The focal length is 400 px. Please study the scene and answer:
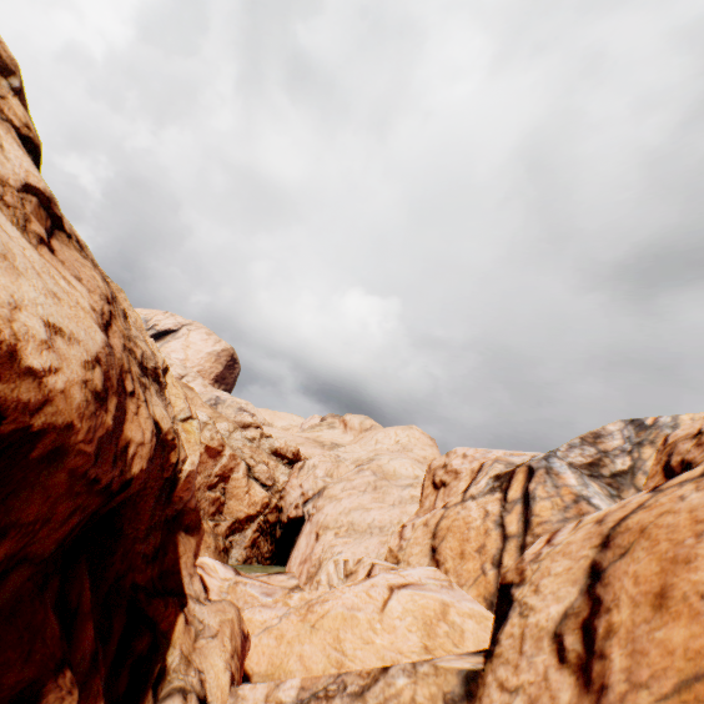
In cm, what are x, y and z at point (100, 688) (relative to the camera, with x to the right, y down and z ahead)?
(-424, 564, 669)

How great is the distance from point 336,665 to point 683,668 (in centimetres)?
1185

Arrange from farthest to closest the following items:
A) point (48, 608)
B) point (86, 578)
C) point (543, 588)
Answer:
point (543, 588)
point (86, 578)
point (48, 608)

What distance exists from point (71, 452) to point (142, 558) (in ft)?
25.5

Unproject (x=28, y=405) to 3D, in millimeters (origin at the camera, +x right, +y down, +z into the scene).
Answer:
(-3780, 617, 4523)

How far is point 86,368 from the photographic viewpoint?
5.94 m

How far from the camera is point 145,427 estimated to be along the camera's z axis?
833 cm

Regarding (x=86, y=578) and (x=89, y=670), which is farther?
(x=86, y=578)

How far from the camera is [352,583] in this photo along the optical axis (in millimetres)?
18397

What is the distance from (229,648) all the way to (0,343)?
38.3ft

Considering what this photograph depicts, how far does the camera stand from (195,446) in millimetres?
15523

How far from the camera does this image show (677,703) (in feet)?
15.5

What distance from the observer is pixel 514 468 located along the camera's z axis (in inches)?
726

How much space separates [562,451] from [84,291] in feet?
62.0

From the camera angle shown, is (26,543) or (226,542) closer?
(26,543)

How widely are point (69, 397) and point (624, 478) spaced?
18825mm

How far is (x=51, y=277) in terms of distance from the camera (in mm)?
6346

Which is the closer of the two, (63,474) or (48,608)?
(63,474)

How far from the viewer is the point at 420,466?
32.9 m

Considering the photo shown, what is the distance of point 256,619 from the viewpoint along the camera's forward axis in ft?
54.4

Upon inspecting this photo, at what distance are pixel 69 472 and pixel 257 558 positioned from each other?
30.9m

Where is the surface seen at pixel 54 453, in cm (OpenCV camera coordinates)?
(-389, 132, 509)

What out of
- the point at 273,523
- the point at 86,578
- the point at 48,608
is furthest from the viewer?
the point at 273,523
